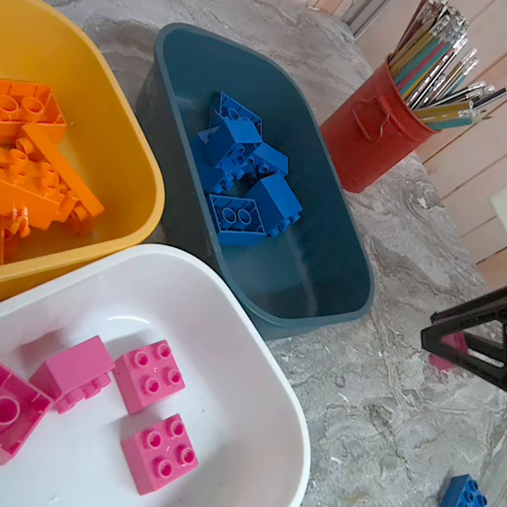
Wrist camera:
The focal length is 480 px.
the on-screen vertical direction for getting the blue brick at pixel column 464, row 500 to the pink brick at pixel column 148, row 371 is up
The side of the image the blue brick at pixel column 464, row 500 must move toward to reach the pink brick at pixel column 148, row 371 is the left.
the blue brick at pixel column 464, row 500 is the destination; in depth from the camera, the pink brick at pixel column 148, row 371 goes farther
